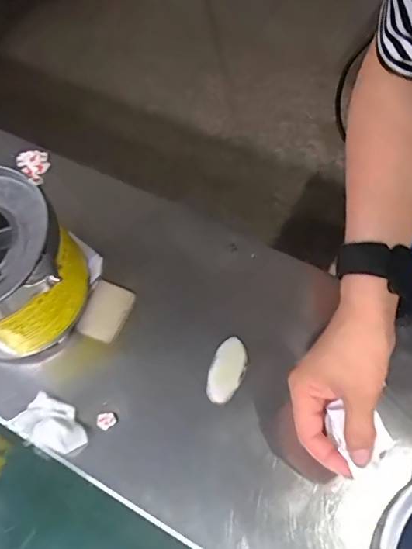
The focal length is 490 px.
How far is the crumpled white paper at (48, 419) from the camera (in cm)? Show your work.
Edges: (21, 411), (86, 444)
Actual size ≈ 6.4 cm
Size in pixels = √((86 - 21)² + (444 - 411)²) = 73 px
Depth = focal length × actual size / size in pixels = 490 × 6.4 / 73 = 43.0 cm
